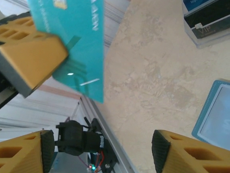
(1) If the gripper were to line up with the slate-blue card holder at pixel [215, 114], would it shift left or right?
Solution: For the slate-blue card holder at pixel [215, 114], it's right.
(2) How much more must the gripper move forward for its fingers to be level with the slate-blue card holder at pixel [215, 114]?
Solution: 12.9 centimetres in the pointing direction.
